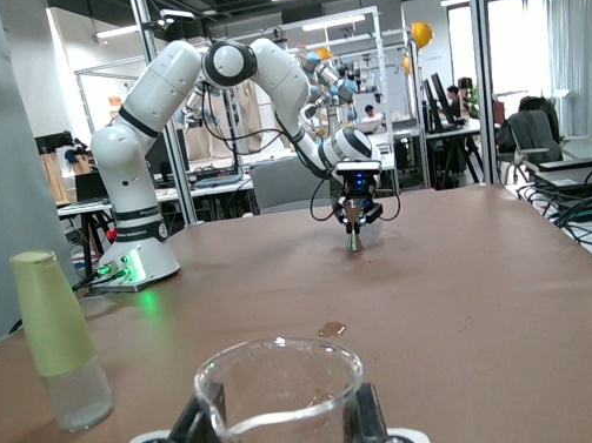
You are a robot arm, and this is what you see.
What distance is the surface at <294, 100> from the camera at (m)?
1.213
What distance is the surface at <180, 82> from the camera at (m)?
1.105
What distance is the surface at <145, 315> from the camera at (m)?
0.960
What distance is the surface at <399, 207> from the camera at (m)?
1.501
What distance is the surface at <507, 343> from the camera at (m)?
0.601
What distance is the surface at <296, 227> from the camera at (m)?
1.488
